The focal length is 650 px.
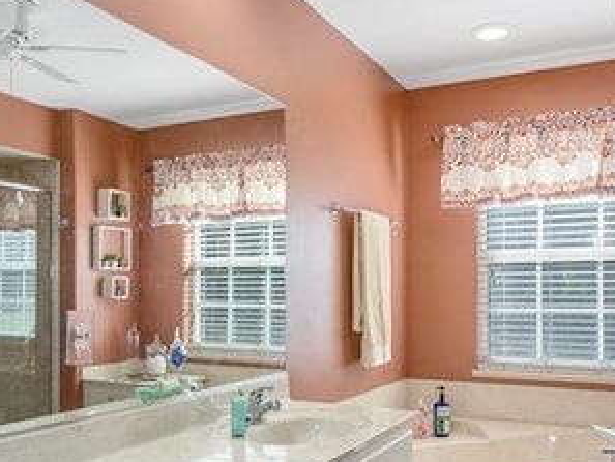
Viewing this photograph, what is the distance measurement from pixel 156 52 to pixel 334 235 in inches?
52.6

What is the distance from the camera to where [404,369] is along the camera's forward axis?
3900mm

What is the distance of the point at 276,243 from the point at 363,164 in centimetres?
98

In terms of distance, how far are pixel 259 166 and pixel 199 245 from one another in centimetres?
45

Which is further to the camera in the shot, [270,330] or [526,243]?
[526,243]

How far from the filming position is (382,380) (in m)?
3.63

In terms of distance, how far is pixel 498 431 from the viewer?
337 cm

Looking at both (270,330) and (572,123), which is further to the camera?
(572,123)

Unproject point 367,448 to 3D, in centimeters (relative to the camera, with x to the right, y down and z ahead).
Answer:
(20, 71, 204)

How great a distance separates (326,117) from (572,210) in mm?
1504

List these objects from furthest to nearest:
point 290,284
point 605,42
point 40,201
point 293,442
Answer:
point 605,42 > point 290,284 > point 293,442 > point 40,201

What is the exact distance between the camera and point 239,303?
248 centimetres

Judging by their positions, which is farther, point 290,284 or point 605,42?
point 605,42

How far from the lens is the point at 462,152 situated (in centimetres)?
376

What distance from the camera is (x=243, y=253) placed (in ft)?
8.23

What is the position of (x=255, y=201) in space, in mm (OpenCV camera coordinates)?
(-201, -105, 2589)

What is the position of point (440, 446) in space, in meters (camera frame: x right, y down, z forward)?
(0.70, 1.13, 3.29)

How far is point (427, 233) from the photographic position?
12.9 feet

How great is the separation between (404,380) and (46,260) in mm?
2626

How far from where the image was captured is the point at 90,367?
1864mm

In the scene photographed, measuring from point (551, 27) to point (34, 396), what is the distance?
2.84 meters

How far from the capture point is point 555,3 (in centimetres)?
298

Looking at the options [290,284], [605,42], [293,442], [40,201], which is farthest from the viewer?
[605,42]
